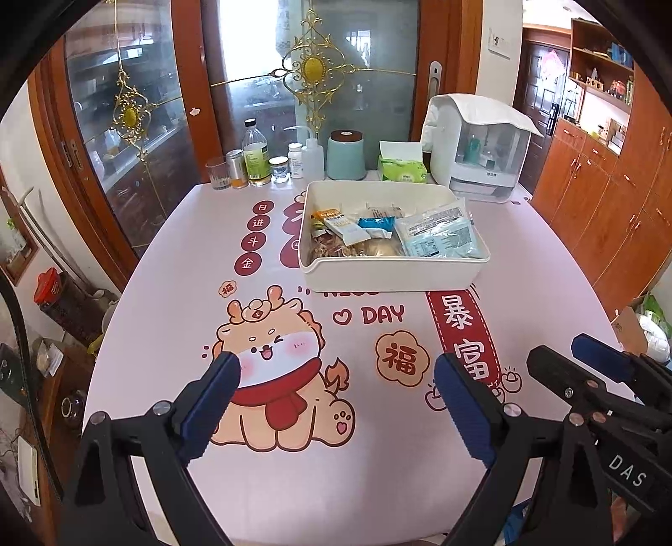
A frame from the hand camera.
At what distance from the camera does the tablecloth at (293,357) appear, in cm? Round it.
35 centimeters.
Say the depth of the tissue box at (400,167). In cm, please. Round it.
63 centimeters.
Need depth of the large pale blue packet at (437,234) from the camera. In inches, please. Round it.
16 inches.
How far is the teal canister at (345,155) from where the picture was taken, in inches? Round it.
24 inches.
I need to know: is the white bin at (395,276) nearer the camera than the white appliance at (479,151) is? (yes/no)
Yes.
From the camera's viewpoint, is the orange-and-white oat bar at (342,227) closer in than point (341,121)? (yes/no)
Yes.
